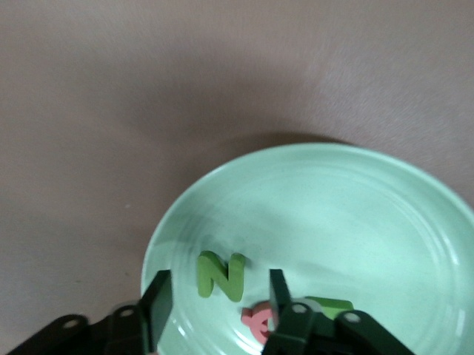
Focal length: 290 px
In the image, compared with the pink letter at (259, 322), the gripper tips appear higher.
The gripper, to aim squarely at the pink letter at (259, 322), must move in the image down.
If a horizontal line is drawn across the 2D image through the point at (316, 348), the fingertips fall above it.
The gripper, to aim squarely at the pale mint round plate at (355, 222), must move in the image up.
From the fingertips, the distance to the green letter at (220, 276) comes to 17 millimeters.
